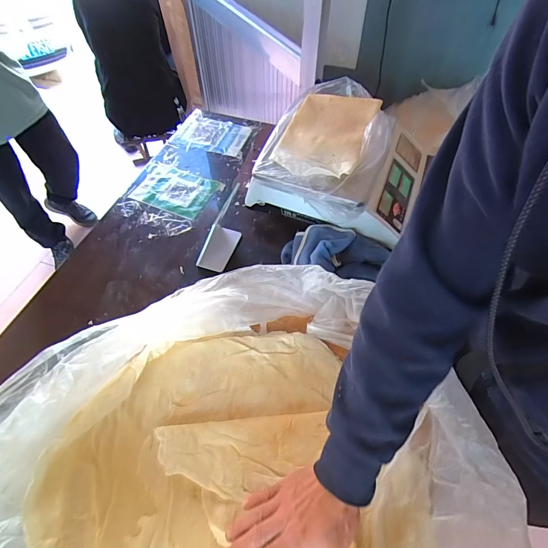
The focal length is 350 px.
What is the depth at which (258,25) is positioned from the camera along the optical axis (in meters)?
1.021

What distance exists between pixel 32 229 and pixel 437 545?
5.163ft

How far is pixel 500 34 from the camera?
1.162 m

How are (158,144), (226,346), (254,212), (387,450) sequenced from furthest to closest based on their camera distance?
(158,144), (254,212), (226,346), (387,450)

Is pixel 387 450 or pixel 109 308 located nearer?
pixel 387 450

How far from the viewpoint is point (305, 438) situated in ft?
1.648

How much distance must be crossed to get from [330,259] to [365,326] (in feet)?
0.905

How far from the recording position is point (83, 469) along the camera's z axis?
472 mm

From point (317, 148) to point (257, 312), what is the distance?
0.356 metres

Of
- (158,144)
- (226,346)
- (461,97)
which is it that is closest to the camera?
(226,346)

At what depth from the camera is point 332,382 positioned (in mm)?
565

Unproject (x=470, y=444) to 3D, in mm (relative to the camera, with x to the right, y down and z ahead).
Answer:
(232, 201, 414)

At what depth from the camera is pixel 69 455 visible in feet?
1.542

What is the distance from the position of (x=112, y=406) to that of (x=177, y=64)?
1.702m

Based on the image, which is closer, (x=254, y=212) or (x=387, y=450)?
(x=387, y=450)

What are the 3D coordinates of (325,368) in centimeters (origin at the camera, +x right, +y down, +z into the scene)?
(8.5, 15.7, 57.9)

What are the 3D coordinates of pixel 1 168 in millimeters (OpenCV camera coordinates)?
(-905, -350, 1165)

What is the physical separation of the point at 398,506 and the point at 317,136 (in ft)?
2.113

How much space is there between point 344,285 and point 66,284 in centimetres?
51.9

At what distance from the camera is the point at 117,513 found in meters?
0.456

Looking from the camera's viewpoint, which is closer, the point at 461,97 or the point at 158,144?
the point at 461,97

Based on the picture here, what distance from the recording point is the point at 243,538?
40.5 centimetres

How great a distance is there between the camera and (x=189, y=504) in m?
0.466
